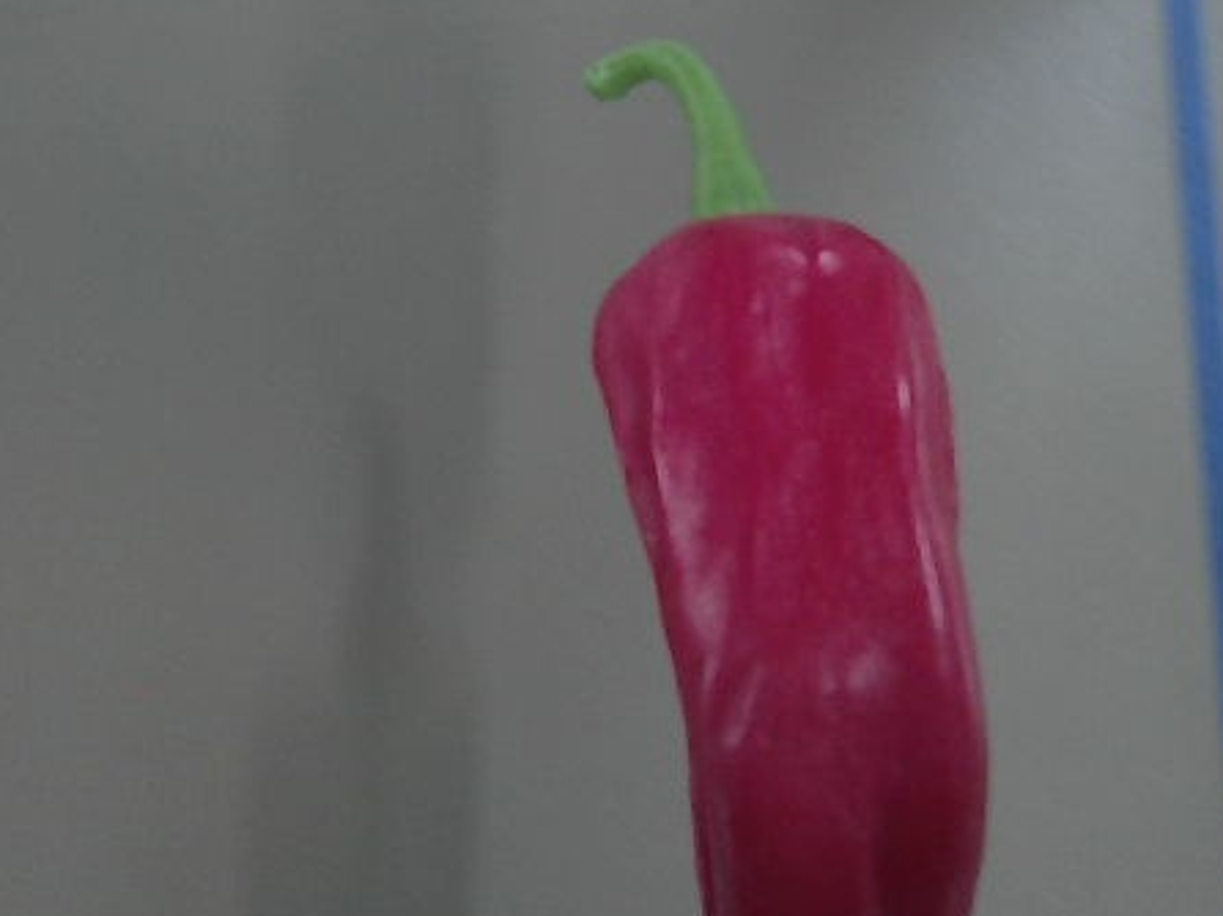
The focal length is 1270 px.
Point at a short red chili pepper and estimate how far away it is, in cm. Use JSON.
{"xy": [769, 363], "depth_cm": 12.8}
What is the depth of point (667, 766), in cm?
28.7
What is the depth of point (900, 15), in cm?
32.2
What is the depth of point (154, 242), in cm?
29.2
